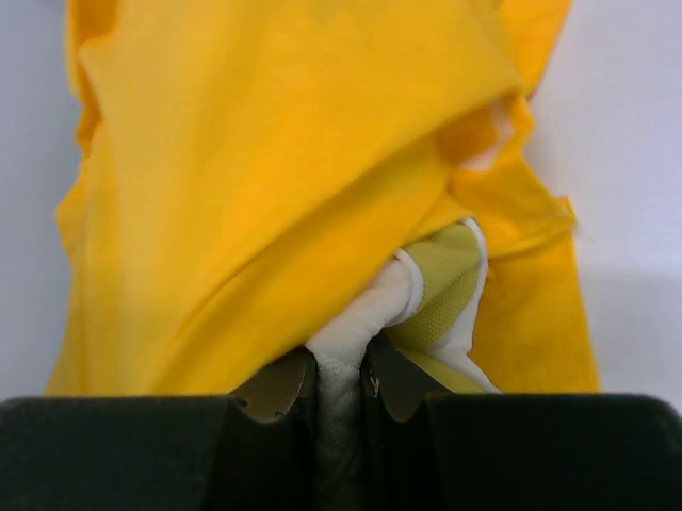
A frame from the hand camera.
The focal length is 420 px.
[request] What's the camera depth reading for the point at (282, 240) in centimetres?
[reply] 13.2 centimeters.
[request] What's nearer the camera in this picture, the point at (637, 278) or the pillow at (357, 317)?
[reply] The pillow at (357, 317).
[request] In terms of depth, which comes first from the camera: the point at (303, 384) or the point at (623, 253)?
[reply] The point at (303, 384).
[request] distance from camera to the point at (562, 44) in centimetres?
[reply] 22.8 centimeters.
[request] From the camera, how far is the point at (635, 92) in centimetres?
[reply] 20.5 centimeters.
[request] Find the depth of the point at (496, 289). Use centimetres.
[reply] 22.0 centimeters.
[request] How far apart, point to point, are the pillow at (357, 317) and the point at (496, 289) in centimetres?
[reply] 13.2 centimeters.
